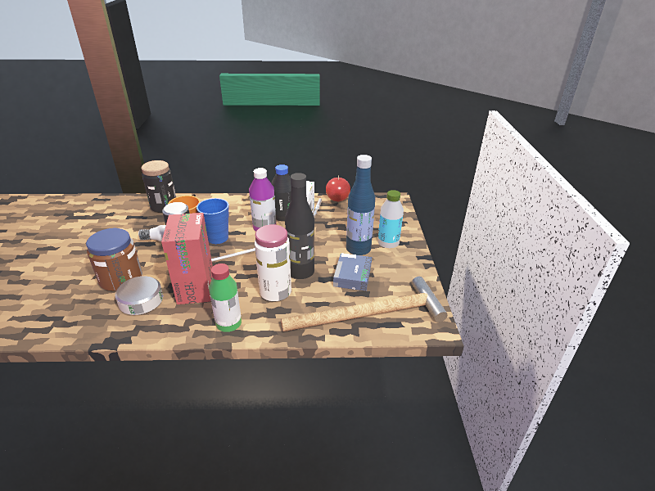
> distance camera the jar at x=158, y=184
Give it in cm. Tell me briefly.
Close to 112.5 cm.
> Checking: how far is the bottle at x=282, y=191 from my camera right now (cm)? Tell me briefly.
About 110.2 cm.
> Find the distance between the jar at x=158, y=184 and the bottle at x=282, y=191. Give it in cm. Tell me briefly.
My estimate is 31.6 cm.
